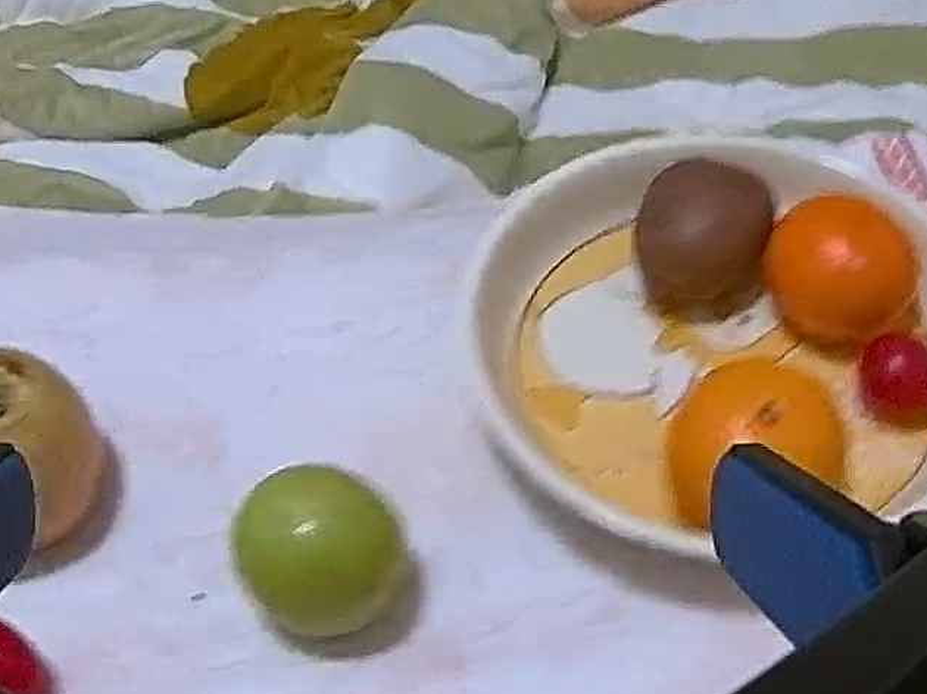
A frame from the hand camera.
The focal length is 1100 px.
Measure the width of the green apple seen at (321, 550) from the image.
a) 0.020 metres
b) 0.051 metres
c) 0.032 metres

b

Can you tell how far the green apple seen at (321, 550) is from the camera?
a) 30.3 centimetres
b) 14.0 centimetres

a

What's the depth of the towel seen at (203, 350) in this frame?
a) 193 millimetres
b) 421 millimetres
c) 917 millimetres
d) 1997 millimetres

b

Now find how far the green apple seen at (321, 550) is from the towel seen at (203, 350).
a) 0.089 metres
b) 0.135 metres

b

